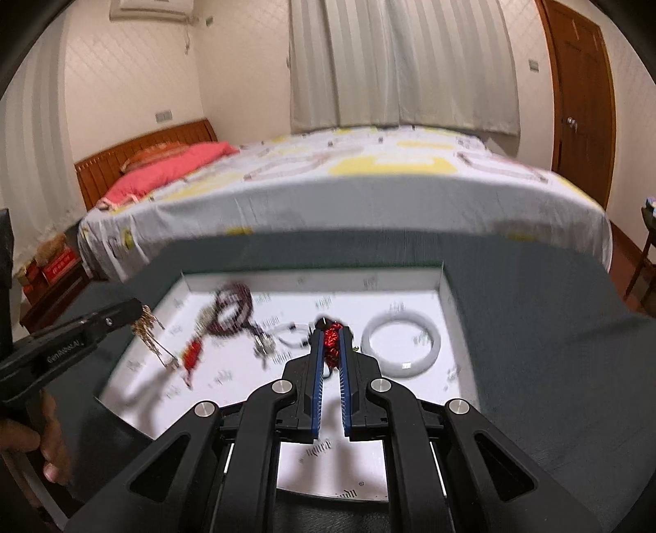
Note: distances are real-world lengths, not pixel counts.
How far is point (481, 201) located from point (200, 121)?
2.306 meters

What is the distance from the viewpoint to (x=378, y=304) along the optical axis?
25.4 centimetres

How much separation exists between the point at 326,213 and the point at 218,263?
0.712ft

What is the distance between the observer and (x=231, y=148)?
1422mm

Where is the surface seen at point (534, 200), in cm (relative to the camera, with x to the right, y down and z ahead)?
(36.5, -13.3, 32.7)

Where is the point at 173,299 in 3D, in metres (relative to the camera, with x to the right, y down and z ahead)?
(-0.208, 0.032, 0.283)

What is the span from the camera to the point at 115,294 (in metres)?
0.349

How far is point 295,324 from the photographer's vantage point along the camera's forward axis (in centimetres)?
24.6

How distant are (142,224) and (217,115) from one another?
1718mm

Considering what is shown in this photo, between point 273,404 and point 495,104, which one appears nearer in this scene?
point 273,404

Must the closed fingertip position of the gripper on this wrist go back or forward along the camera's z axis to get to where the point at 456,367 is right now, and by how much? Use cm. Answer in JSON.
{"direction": "forward", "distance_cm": 4.8}

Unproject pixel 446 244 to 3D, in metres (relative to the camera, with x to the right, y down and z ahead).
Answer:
(0.177, -0.046, 0.357)

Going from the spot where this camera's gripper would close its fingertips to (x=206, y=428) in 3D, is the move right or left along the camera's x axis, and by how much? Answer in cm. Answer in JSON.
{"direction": "left", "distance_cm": 3.7}

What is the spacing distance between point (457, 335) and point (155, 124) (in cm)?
219.3

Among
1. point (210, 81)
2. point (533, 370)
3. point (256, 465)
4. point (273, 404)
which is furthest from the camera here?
point (210, 81)

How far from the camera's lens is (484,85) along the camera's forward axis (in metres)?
1.071

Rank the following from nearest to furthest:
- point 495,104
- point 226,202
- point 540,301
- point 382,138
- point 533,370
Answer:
point 533,370, point 540,301, point 226,202, point 382,138, point 495,104

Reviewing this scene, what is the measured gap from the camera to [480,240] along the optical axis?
0.358 m

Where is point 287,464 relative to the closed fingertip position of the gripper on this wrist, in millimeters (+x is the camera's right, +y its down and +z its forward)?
(-31, 94, 6)

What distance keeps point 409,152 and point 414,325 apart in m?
0.544

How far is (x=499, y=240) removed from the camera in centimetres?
35.0

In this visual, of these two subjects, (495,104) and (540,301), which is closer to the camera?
(540,301)

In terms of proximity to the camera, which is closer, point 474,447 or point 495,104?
point 474,447

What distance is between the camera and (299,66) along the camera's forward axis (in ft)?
4.364

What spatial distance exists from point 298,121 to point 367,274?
1.808 meters

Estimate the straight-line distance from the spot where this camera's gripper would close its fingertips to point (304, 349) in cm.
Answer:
10.1

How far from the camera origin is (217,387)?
193 mm
